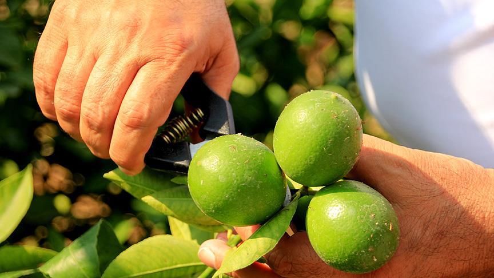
- Given the green leaf at 164,195 and the green lime at 236,180, return the one farther from the camera.
= green leaf
- Is the breadth of the green lime at 236,180 smaller than 3cm? (Y/N)
= N
- Wider than 7.4cm? I mean the lime cluster. (Y/N)
= Y
